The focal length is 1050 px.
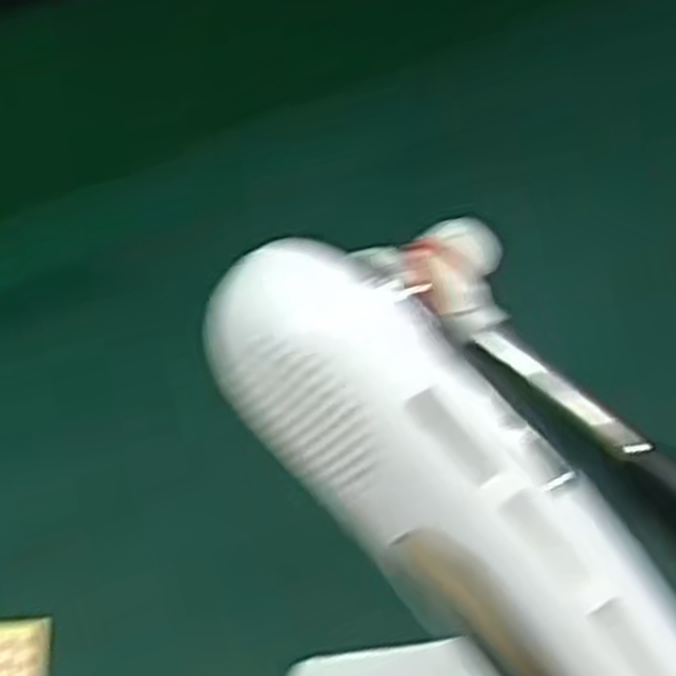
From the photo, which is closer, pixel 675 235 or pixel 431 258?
pixel 431 258

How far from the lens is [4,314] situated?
44.5cm

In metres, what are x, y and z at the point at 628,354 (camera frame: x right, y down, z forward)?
(0.146, 0.008, 0.523)

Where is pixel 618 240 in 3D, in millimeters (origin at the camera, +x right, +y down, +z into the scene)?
(140, -49, 520)

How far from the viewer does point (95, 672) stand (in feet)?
1.426

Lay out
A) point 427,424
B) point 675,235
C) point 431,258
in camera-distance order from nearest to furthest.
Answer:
1. point 427,424
2. point 431,258
3. point 675,235

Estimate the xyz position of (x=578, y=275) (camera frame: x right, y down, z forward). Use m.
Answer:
(0.126, -0.033, 0.545)

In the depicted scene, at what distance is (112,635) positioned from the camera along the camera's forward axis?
437mm

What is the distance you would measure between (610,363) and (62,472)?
0.901ft

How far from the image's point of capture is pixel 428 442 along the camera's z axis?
0.706 ft

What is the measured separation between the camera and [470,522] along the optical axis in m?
0.217

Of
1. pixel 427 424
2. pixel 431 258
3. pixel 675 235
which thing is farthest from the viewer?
pixel 675 235

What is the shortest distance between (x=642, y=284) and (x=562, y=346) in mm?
65

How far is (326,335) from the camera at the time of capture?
0.217m

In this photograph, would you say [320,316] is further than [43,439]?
No

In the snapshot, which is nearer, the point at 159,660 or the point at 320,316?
the point at 320,316

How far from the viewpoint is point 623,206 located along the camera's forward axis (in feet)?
1.728

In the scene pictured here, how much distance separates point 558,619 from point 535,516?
2.2cm

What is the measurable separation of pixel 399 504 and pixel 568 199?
367mm

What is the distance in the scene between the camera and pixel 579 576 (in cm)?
21.3

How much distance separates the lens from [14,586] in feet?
1.444

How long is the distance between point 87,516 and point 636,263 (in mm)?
283

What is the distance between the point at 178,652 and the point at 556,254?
28.3 centimetres
